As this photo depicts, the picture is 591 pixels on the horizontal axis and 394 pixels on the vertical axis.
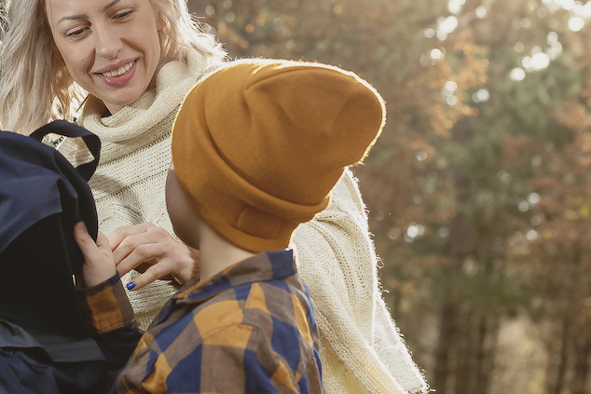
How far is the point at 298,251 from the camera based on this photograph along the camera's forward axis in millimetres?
2020

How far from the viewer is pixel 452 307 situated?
18407 mm

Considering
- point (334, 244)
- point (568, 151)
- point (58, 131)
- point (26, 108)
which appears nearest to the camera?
point (58, 131)

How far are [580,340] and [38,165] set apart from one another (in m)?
15.9

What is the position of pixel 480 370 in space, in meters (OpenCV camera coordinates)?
(3.53, 3.29, 19.01)

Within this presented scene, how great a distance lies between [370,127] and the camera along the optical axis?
1582 millimetres

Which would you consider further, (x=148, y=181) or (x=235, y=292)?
(x=148, y=181)

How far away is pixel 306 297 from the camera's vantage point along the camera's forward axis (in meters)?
1.63

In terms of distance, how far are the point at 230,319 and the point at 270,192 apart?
21cm

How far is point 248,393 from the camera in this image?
4.64ft

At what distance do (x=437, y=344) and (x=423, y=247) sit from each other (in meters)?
4.84

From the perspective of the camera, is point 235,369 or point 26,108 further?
point 26,108

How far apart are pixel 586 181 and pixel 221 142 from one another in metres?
13.6

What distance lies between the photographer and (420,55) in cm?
1184

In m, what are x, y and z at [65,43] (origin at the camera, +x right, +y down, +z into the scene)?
(-0.56, -0.37, 2.35)

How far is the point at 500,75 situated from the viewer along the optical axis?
58.4 ft

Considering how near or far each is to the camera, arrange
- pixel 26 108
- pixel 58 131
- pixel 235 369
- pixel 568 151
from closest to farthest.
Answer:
pixel 235 369
pixel 58 131
pixel 26 108
pixel 568 151

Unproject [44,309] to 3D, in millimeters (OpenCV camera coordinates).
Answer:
(-409, 182, 1609)

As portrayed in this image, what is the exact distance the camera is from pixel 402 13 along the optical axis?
40.7ft

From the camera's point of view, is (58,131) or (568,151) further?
(568,151)

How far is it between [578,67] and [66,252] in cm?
1474

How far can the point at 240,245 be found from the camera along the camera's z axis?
1578 mm

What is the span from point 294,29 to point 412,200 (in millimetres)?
4060
